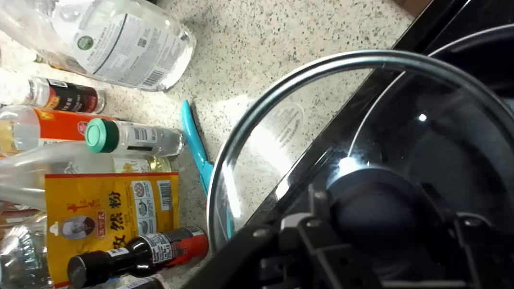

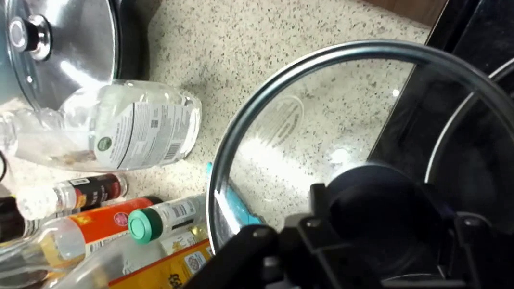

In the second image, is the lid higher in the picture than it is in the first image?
No
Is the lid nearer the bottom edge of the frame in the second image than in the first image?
Yes
